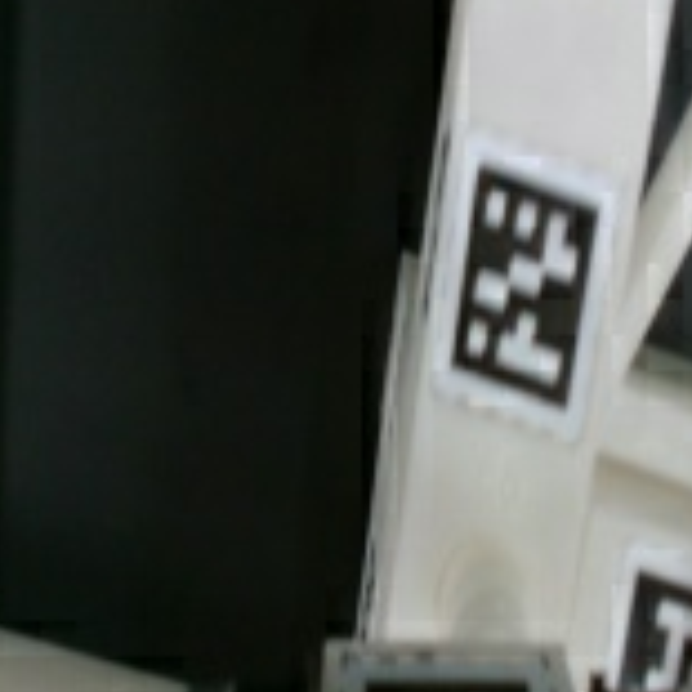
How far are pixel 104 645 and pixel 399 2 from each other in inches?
5.84

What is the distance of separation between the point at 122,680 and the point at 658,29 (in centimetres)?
19.2

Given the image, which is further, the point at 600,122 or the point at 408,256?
the point at 408,256

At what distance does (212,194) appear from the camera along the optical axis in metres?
0.214

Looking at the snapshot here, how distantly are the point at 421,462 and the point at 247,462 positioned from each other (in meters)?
0.120

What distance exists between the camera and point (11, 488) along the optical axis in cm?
23.1

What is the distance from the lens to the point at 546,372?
4.32 inches

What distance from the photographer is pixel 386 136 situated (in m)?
0.208

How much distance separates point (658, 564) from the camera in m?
0.113

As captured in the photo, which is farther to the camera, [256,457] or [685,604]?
[256,457]

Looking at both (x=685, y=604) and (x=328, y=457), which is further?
(x=328, y=457)

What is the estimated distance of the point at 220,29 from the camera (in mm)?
207

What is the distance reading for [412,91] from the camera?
20.6cm

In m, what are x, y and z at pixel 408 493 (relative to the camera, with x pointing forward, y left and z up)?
(0.114, -0.010, -0.014)

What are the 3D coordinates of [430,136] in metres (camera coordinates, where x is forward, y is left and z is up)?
(0.207, -0.025, 0.035)

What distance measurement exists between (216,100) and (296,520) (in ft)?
0.251

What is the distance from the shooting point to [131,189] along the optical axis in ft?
0.707

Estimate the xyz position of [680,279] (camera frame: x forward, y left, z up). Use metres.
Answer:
(0.206, -0.101, 0.011)

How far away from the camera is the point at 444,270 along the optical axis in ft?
0.357

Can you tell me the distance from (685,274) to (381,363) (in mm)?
93

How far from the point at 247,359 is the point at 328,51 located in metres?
0.058
